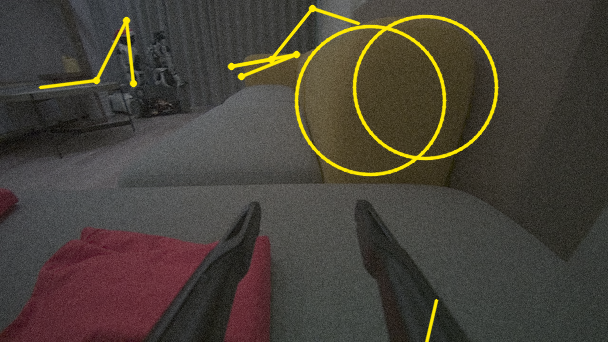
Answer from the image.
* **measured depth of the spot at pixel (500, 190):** 47.3 cm
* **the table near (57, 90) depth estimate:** 161.8 cm
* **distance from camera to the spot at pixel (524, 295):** 23.6 cm
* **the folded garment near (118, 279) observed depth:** 19.5 cm
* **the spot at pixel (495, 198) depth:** 48.4 cm
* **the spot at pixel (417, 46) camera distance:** 45.4 cm
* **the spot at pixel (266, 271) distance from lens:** 22.7 cm
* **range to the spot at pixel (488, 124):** 49.1 cm
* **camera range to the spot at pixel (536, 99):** 39.1 cm
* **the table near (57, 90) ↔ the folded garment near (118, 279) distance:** 232.2 cm
